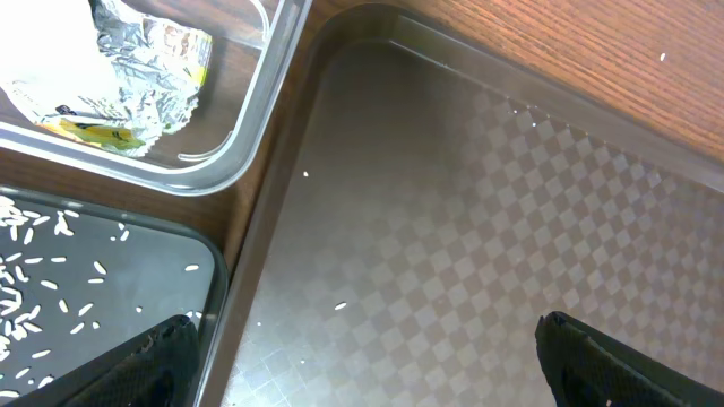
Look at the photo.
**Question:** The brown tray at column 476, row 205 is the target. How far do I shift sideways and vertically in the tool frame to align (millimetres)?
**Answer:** right: 73 millimetres / down: 33 millimetres

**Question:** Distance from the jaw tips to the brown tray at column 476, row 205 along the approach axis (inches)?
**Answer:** 5.6 inches

